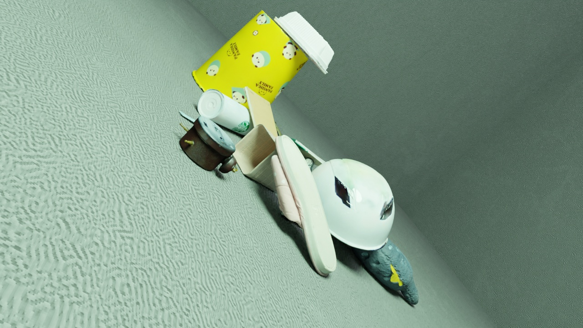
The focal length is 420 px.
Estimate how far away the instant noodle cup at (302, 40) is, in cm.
110.9
